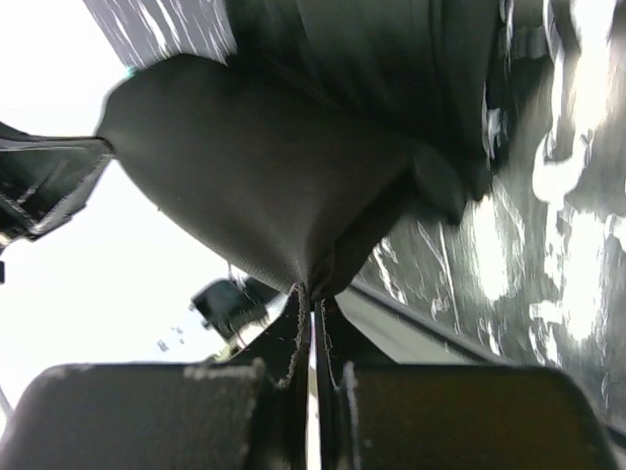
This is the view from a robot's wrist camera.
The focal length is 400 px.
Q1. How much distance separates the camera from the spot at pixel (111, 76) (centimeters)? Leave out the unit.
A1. 67.0

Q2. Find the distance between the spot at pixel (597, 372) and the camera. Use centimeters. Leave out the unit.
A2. 24.6

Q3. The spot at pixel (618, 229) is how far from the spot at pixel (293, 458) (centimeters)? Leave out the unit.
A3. 18.5

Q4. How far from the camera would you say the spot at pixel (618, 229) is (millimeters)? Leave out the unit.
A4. 177

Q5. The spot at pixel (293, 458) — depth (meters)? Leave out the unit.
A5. 0.065

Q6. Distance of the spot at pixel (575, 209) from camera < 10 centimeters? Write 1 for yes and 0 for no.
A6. 0

